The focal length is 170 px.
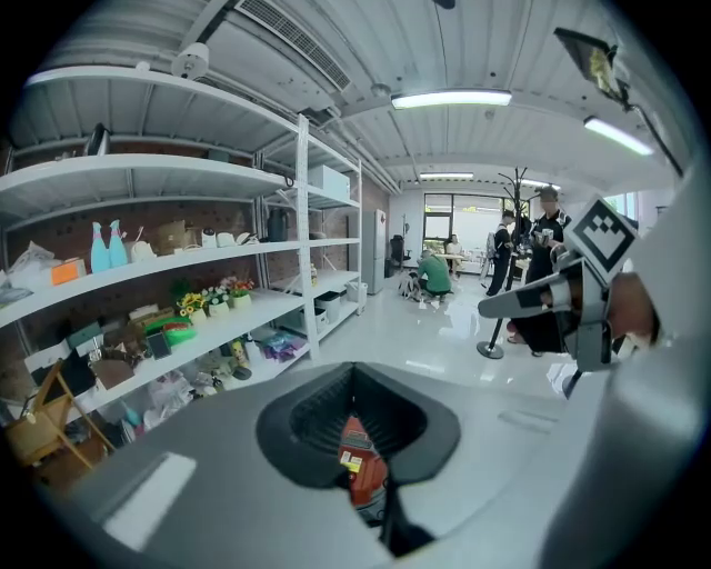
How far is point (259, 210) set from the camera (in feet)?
4.231

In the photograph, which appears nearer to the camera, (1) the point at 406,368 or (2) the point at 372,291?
(1) the point at 406,368

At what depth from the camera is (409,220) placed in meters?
5.119

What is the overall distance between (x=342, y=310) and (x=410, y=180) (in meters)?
4.987

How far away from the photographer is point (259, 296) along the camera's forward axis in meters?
1.216

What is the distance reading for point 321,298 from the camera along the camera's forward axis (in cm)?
159.3

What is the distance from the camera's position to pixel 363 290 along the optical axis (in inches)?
87.83

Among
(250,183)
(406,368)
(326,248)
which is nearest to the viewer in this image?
(250,183)

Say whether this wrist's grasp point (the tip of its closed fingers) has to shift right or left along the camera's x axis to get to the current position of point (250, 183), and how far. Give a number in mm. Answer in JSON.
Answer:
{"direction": "left", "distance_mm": 625}

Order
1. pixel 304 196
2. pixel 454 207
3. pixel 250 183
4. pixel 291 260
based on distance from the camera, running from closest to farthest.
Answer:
pixel 250 183
pixel 304 196
pixel 291 260
pixel 454 207

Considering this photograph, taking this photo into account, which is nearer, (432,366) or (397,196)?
(432,366)

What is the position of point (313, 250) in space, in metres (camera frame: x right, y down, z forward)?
(-0.589, -0.493, 2.181)

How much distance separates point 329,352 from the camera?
58.12 inches

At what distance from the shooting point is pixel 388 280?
4.033 meters

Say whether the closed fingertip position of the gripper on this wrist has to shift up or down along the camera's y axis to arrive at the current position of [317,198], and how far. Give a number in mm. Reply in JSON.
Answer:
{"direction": "up", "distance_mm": 897}

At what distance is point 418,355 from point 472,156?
3.921 meters

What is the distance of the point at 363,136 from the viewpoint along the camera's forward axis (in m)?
2.335

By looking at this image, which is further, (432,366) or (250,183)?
(432,366)

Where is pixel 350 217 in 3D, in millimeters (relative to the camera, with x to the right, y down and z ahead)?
(-129, -1265, 2886)

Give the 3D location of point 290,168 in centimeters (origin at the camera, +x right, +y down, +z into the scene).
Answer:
(-72.2, -128.1, 150.8)

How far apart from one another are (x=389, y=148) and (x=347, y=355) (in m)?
3.717

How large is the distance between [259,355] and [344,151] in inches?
115.68

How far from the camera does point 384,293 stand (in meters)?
3.090

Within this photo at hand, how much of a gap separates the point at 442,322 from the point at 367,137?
3272mm

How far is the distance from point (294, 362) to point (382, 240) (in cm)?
246.3

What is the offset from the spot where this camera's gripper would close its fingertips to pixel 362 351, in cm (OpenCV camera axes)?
(3.9, 55.0, 138.9)

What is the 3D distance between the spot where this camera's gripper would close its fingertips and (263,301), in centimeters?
120.6
